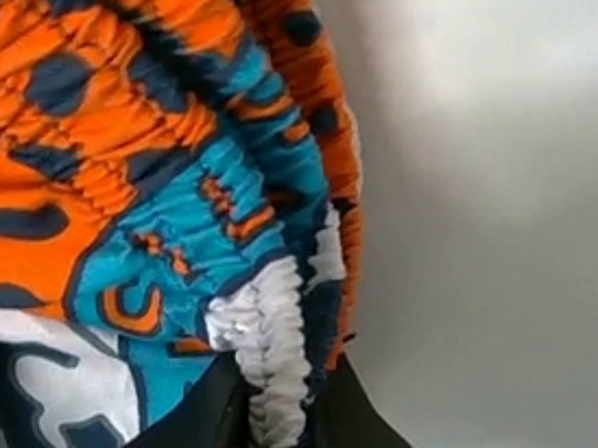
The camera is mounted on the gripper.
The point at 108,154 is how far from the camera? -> 10.4 centimetres
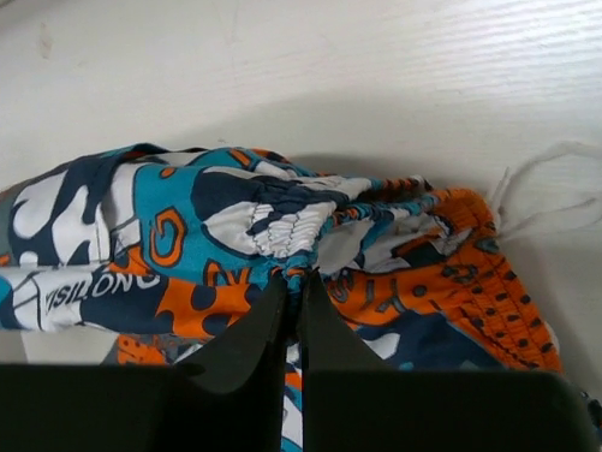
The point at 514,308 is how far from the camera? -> 22.8 centimetres
